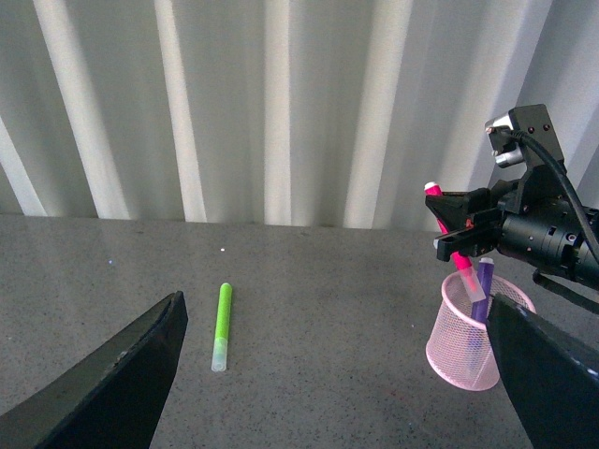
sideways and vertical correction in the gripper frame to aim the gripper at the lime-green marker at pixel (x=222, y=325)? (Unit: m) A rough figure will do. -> 0.10 meters left; 0.26 meters down
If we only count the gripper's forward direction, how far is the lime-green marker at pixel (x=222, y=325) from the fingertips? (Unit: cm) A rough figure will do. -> ~25 centimeters
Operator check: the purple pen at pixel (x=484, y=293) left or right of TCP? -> right
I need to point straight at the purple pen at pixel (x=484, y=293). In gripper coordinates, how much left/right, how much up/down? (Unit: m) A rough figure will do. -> 0.18 meters right; 0.18 meters down
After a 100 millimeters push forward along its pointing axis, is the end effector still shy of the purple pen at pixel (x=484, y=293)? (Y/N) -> Y
